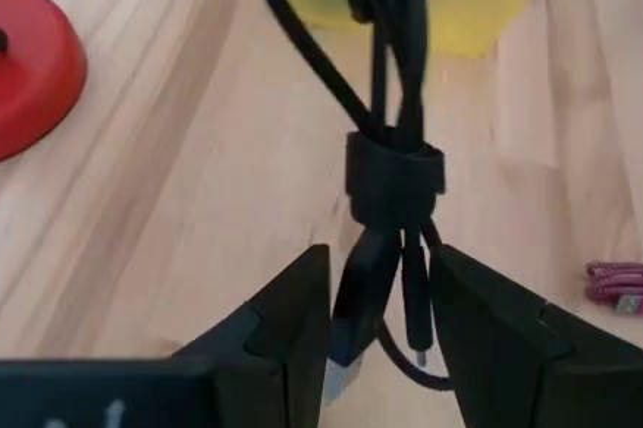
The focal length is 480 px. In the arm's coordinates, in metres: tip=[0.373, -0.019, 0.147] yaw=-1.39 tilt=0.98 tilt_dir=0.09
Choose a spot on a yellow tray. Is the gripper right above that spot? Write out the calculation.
Yellow tray: at (474, 3)
Spot straight below the gripper: (384, 269)
Offset right in the image ≈ 0.093 m
Offset up in the image ≈ 0.242 m
Image right, in the arm's axes = (cos(yaw), sin(yaw)) = (cos(-1.39), sin(-1.39)) = (0.180, -0.984)
Image up, in the arm's axes = (-sin(yaw), cos(yaw)) = (0.984, 0.180)
Move = offset right × image right + offset up × image up = 0.093 × (0.180, -0.984) + 0.242 × (0.984, 0.180) = (0.255, -0.048) m
Target = tip + move = (0.373, -0.019) + (0.255, -0.048) = (0.628, -0.067) m
Distance to move = √(0.255² + (-0.048)²) = 0.259 m
Lined up (within 0.02 m)? 0.259 ≥ 0.02, so no
